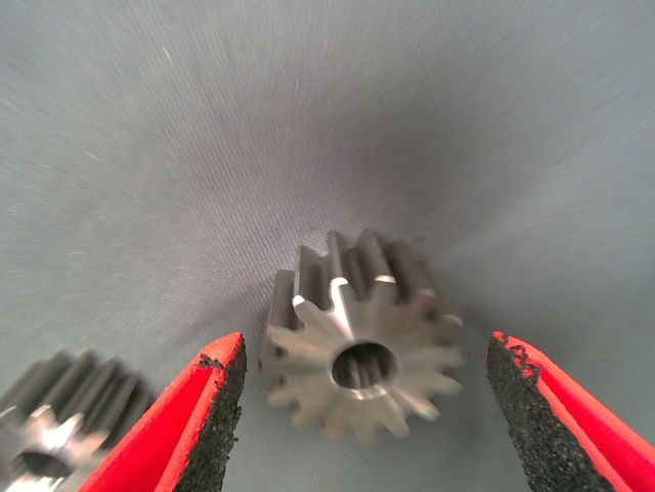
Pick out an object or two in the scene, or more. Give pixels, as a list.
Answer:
- larger gear (358, 343)

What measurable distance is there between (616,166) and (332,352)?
98 mm

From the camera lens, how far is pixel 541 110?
10.5 cm

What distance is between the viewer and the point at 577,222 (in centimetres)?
11.8

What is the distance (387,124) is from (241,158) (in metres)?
0.039

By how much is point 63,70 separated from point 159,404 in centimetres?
8.0

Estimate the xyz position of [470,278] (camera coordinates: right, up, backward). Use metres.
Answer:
(0.042, -0.012, -0.121)

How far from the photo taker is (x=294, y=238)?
11.0 cm

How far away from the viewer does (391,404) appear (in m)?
0.091

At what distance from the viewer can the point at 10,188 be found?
100 millimetres

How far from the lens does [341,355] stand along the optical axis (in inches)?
3.72

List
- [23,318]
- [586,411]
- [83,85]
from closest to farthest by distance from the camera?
[586,411] < [83,85] < [23,318]

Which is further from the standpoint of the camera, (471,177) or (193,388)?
(471,177)

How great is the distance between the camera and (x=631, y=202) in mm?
117

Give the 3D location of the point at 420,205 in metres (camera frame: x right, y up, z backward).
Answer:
(0.025, 0.010, -0.112)

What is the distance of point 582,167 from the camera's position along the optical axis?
0.112 metres

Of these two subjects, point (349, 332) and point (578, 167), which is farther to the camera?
point (578, 167)
